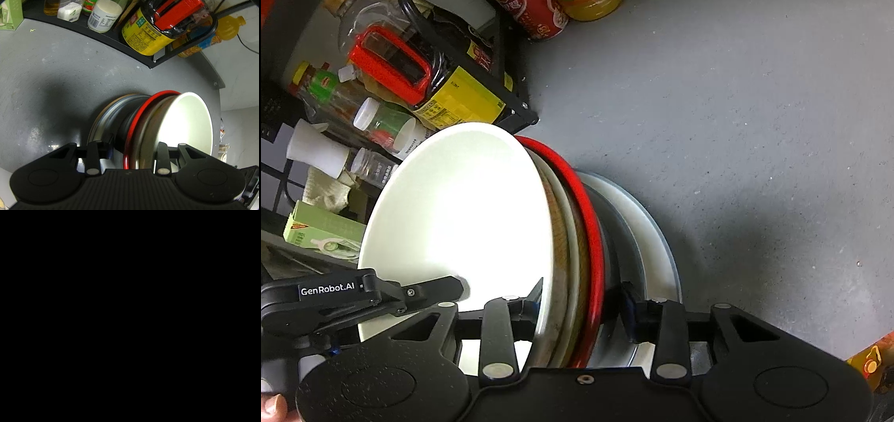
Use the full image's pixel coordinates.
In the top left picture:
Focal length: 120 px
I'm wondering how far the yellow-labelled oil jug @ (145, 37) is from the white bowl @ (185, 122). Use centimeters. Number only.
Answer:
16.9
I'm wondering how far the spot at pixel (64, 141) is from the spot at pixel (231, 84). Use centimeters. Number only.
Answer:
82.7
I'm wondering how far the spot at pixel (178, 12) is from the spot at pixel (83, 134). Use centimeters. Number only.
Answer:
24.6
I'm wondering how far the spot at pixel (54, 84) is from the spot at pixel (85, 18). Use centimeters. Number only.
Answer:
16.1
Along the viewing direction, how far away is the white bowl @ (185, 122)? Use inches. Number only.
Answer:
7.6
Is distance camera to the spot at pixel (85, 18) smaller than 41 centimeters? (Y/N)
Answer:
Y
